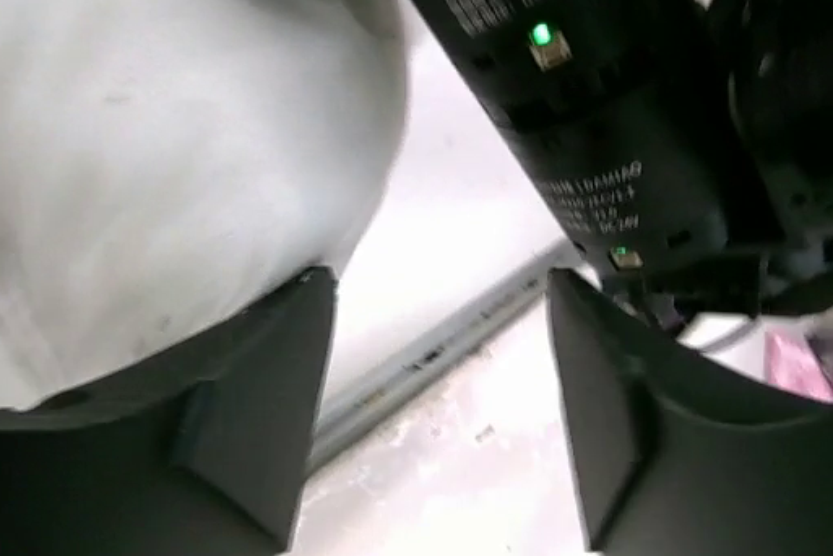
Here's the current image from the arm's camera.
Should you shift left or right to be lined up with the grey strip at pixel column 356, row 412? -> Left
How far forward until the jaws are level with the grey strip at pixel column 356, row 412? -> 68 mm
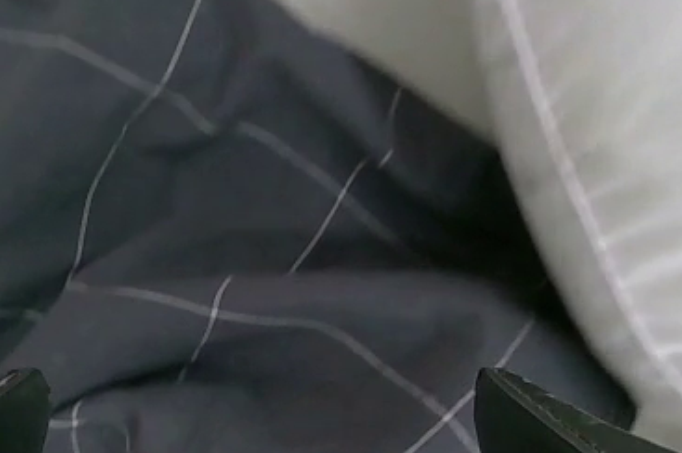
Should you shift left or right to be lined up with the pillow at pixel column 673, row 2? -> Right
How far forward until the jaws are level with the grey cloth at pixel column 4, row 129? -> 130 mm
